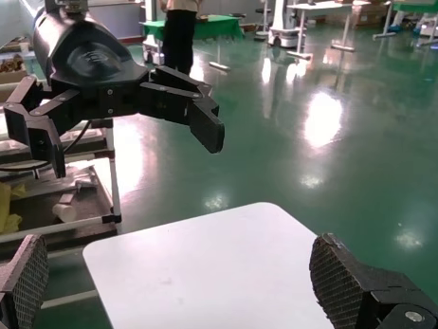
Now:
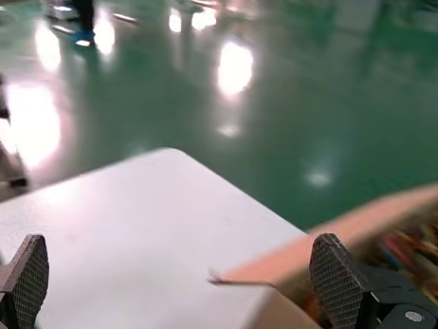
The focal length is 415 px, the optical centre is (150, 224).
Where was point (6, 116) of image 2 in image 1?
[111, 156]
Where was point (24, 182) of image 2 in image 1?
[119, 219]
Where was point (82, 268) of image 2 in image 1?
[176, 312]
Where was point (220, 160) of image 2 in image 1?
[306, 213]
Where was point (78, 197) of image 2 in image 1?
[174, 241]
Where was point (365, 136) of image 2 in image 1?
out of view
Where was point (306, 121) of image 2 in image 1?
[402, 181]
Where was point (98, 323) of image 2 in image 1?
out of view
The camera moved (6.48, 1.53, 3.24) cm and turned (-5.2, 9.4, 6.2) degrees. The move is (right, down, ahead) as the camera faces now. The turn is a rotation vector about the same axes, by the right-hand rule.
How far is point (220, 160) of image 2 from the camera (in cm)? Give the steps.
Same point in image 1: (306, 213)
Lens distortion: small
With the camera's turn undone = (306, 213) rotated by (5.2, -9.4, -6.2) degrees = (229, 164)
Parallax in x = 229 − 220 = 9 px, too small to triangulate
Estimated depth ≈ 238.8 cm
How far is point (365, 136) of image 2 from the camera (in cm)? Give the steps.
Same point in image 1: out of view, so can't triangulate
Estimated depth ≈ 256.3 cm
